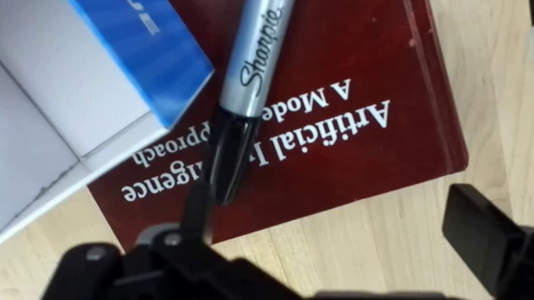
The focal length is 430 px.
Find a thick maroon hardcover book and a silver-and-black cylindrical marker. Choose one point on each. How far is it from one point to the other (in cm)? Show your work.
Thick maroon hardcover book: at (360, 138), depth ≈ 21.7 cm
Silver-and-black cylindrical marker: at (262, 45), depth ≈ 18.5 cm
Offset across the image ≈ 6.3 cm
Depth offset = 21.7 - 18.5 = 3.2 cm
Distance = sqrt(offset across the image^2 + depth offset^2) = sqrt(6.3^2 + 3.2^2) = 7.1 cm
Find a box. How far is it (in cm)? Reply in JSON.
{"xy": [39, 67], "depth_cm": 22.2}
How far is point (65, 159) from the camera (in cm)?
22.6
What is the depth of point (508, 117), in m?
0.25
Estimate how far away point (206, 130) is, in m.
0.22
